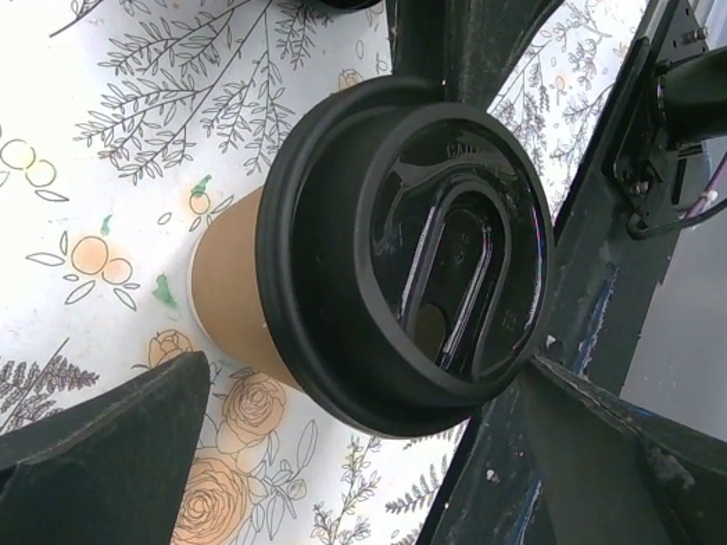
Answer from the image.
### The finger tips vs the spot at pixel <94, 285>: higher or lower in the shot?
lower

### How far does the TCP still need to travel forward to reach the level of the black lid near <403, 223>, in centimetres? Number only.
0.5

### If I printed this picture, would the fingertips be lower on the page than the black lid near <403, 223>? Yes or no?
yes

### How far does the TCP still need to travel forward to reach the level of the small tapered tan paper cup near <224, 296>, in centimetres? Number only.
2.6

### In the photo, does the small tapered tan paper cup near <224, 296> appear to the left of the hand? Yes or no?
yes

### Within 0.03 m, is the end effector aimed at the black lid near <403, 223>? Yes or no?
no

